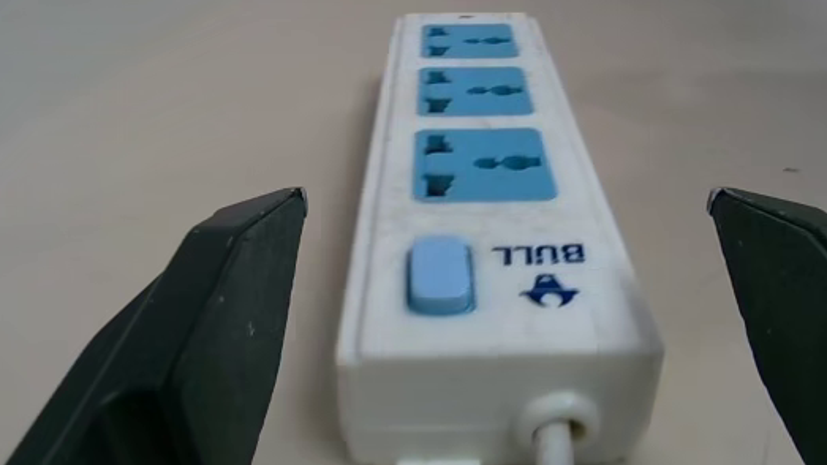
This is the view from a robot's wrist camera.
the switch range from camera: 12 cm
